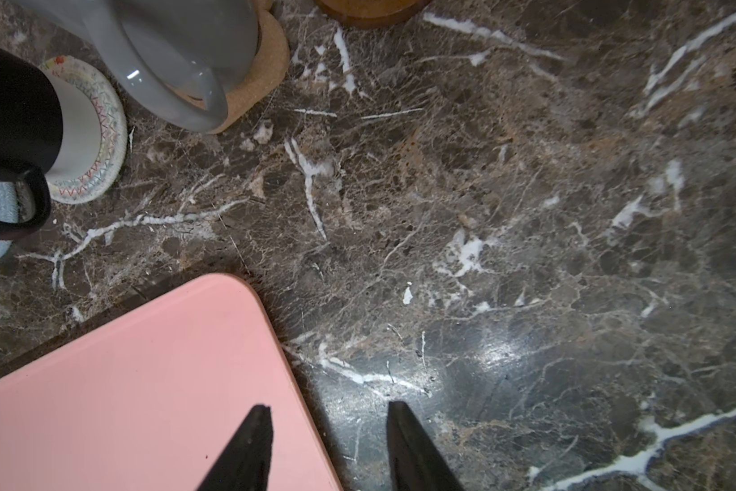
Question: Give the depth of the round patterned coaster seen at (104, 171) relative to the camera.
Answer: 9.2 inches

